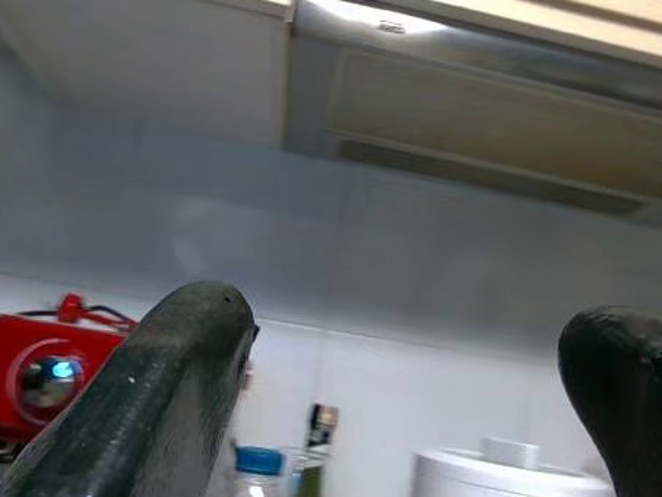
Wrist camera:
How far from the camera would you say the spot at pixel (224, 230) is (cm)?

about 79.4 centimetres

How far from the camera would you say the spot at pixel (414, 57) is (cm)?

about 54.6 centimetres

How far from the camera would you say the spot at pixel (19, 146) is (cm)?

about 82.2 centimetres

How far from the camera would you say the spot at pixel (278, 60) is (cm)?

about 58.7 centimetres

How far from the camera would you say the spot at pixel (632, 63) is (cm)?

about 52.6 centimetres

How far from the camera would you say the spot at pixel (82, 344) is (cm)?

about 49.2 centimetres

